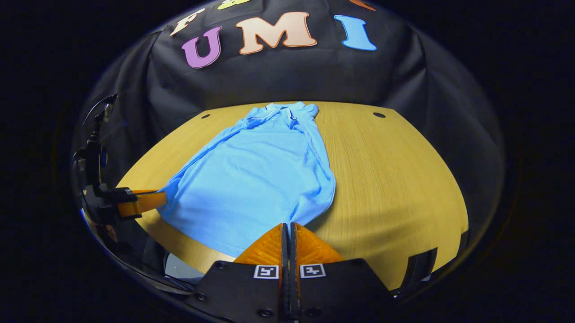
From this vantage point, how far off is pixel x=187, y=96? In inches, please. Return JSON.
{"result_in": 23.8}

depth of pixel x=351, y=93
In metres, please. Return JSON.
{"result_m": 0.565}

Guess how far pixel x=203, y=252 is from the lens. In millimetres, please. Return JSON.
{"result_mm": 149}

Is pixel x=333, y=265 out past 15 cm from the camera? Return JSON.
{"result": false}

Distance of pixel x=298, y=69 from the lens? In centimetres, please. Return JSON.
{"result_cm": 51.6}

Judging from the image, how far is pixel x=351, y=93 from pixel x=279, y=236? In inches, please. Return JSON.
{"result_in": 28.4}

